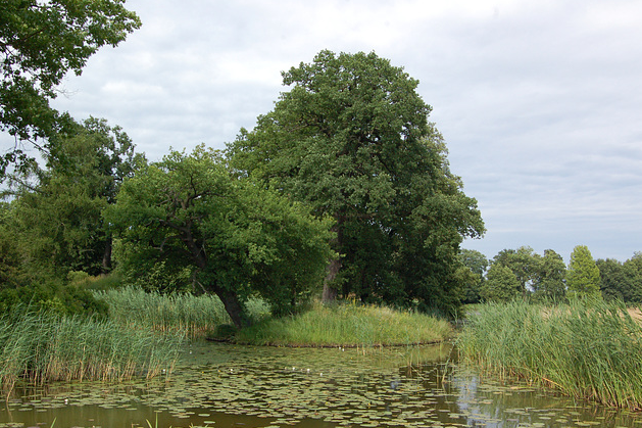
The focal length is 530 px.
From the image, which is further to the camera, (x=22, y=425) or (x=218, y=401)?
(x=218, y=401)

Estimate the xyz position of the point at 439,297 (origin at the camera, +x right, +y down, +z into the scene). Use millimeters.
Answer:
(7713, 5449, 34388)

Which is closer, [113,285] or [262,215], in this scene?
[262,215]

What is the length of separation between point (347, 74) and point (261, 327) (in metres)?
15.4

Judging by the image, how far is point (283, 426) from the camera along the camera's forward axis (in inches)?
298

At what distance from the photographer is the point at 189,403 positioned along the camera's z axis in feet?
29.6

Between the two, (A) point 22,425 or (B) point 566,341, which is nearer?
(A) point 22,425

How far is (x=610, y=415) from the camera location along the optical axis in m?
8.67

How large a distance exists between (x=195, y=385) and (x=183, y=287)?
337 inches

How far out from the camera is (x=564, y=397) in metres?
10.2

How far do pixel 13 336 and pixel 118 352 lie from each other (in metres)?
2.11

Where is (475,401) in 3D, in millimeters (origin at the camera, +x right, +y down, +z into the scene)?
(2816, 3430, 9647)

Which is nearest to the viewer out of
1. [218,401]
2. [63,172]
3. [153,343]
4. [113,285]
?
[218,401]

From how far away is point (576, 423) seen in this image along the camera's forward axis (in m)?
8.12

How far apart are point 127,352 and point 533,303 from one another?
1013cm

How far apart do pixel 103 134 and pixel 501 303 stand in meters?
48.7

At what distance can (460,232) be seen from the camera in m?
28.9

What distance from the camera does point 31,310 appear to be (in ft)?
36.9

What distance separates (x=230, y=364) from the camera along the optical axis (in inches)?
549

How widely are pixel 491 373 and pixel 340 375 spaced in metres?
3.70

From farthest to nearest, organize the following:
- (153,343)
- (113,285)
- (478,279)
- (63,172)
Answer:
(478,279) → (113,285) → (63,172) → (153,343)

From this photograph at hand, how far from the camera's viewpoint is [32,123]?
47.7 feet

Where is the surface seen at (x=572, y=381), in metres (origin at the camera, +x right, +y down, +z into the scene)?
(4.78, 3.19, 10.05)
